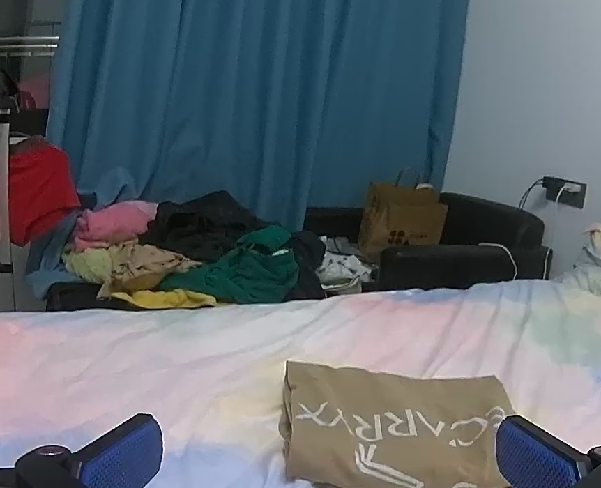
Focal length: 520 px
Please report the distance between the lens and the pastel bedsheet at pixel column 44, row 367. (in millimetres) Its depth is about 599 millimetres.
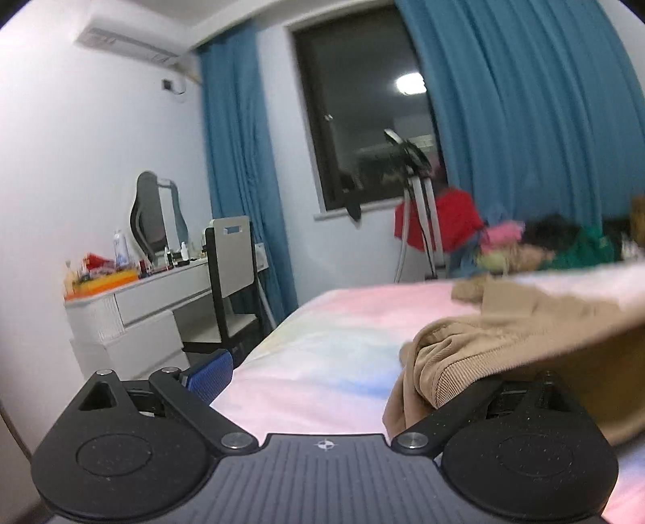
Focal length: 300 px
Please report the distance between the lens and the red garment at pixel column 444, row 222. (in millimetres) Its depth is about 1231 millimetres.
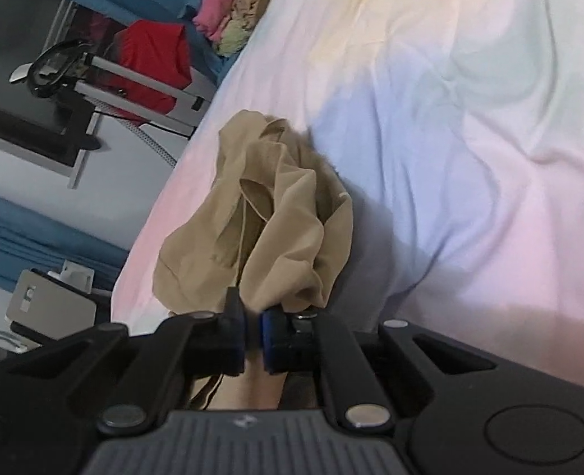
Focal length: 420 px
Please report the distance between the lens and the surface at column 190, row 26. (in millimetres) Its depth is about 1334 millimetres.
